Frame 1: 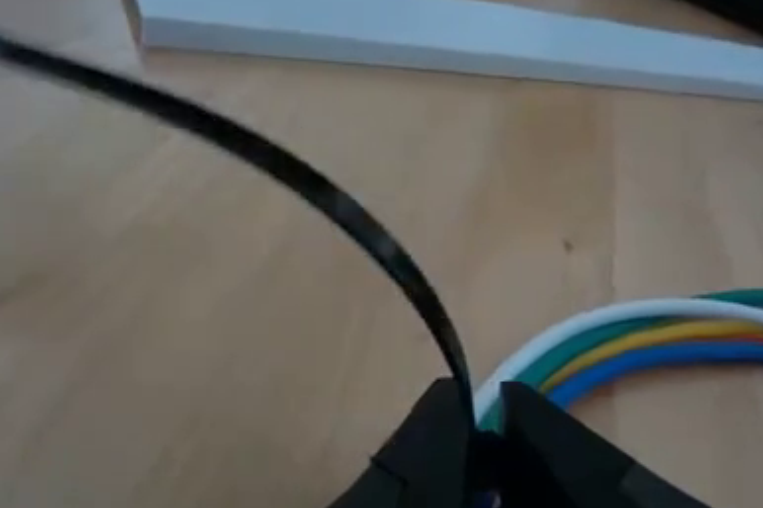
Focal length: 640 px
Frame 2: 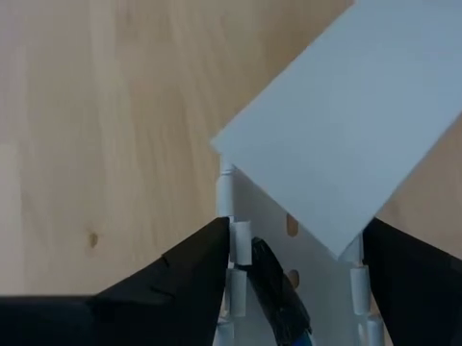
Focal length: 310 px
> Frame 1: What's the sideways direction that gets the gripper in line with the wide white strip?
Left
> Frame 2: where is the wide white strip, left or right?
Right
